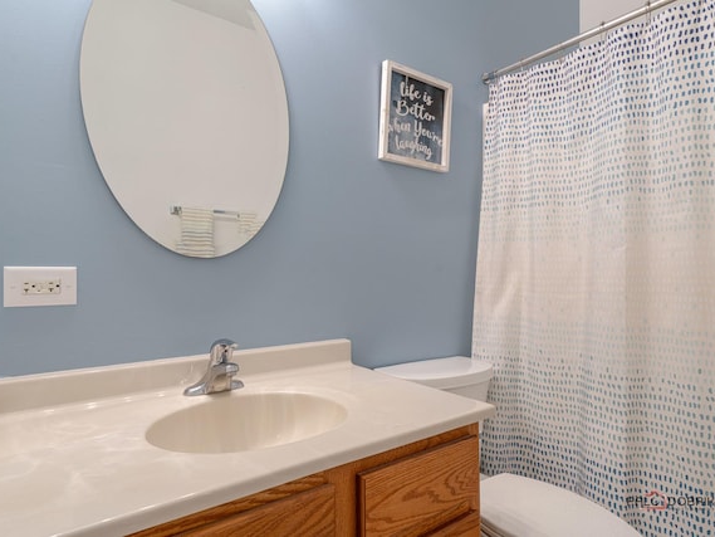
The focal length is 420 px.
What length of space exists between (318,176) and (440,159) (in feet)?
1.88

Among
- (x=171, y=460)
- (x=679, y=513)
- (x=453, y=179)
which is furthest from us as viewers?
(x=453, y=179)

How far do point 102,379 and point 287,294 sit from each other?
0.51m

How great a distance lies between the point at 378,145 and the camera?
146 cm

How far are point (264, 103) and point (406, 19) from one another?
0.71m

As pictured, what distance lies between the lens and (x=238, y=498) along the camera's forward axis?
618 millimetres

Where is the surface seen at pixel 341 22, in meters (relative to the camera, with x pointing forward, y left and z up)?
(1.36, 0.05, 0.79)

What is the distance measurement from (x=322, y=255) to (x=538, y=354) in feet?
2.90

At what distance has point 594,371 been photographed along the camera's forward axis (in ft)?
4.60

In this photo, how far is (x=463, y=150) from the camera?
1762mm

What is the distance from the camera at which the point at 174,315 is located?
1.07 m

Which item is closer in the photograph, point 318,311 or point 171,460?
point 171,460

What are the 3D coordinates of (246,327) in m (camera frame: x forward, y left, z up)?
(1.18, 0.31, -0.17)

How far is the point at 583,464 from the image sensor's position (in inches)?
56.6

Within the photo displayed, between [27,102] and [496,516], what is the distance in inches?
60.1

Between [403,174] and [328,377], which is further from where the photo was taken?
[403,174]

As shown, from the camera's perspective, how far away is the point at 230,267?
1151 millimetres

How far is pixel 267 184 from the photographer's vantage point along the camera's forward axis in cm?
121

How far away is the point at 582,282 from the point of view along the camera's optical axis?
1.47 meters

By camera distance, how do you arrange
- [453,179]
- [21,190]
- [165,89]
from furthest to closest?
[453,179]
[165,89]
[21,190]

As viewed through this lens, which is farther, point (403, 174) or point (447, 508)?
point (403, 174)

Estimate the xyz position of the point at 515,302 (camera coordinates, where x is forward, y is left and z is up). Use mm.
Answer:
(1666, -613, -132)

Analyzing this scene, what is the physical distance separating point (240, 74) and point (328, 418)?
937mm
